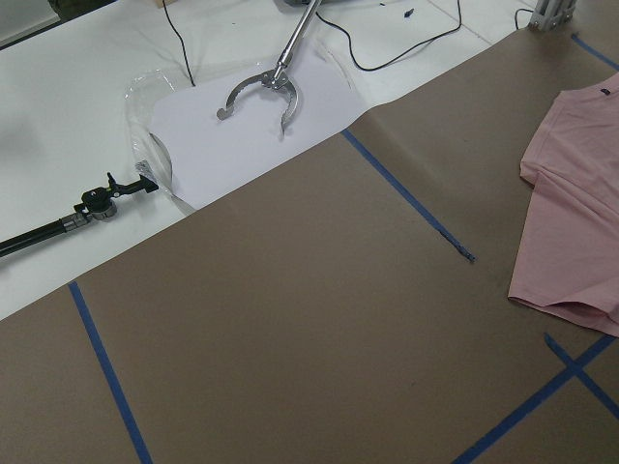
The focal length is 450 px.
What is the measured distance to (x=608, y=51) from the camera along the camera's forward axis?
68.2 cm

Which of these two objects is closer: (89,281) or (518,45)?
(89,281)

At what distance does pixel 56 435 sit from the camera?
1.489 feet

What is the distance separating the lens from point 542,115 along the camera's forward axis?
2.059 feet

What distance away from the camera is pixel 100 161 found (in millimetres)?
752

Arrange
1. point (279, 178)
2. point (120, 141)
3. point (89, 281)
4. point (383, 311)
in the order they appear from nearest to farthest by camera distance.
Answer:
point (383, 311)
point (89, 281)
point (279, 178)
point (120, 141)

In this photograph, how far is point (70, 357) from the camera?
1.621 ft

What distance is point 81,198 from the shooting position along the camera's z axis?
2.195ft

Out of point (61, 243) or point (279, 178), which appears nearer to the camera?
point (279, 178)

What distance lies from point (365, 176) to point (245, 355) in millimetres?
274

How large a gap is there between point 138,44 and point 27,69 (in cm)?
21.9

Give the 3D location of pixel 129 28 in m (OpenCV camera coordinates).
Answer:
(-0.375, -0.427, 0.930)

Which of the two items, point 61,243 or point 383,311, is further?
point 61,243

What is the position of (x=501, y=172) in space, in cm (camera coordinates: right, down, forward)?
(24.9, -8.1, 58.4)

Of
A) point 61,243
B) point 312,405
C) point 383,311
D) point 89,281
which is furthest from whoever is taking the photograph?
point 61,243

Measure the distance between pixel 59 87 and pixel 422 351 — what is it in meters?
0.81

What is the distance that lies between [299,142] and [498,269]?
384 millimetres

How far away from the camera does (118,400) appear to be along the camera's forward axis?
0.47m

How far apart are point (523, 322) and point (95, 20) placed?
987 mm

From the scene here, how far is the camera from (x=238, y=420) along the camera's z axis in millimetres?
452

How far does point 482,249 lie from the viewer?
530 millimetres

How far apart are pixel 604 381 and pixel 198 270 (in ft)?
1.48

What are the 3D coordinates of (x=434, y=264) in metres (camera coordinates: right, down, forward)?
(0.145, 0.035, 0.525)
